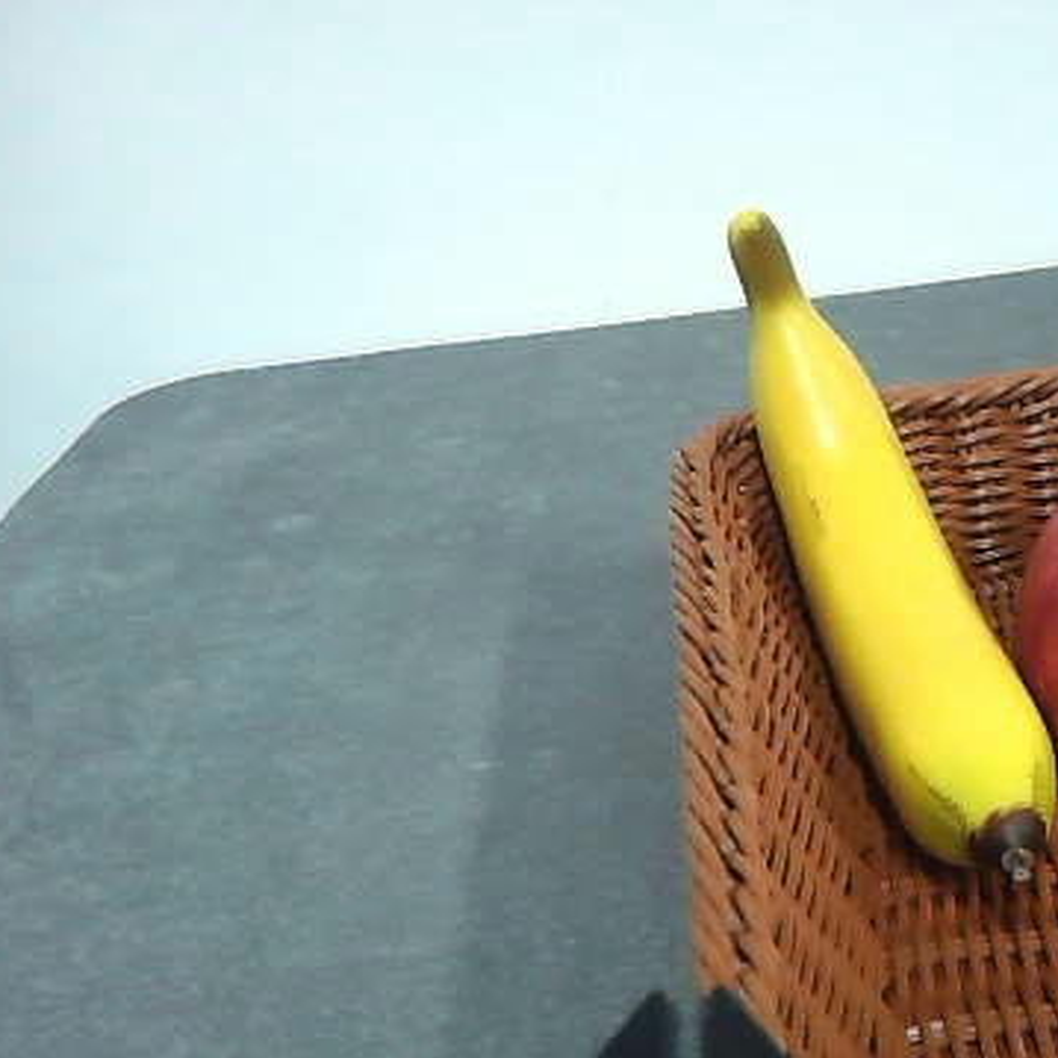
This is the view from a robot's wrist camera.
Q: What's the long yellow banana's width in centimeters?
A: I'd estimate 3.7 centimetres.
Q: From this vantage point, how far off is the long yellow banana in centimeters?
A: It's 27.6 centimetres away.
